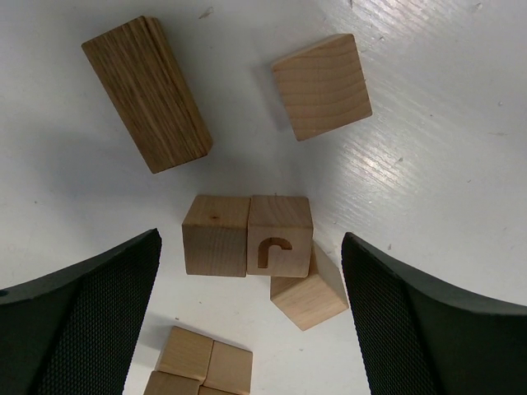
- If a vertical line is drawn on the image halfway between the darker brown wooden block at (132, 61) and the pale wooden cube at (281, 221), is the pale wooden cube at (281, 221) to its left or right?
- Right
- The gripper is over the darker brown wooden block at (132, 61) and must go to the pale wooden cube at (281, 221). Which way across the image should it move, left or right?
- Right
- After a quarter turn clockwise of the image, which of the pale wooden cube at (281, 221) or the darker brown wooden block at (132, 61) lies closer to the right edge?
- The darker brown wooden block
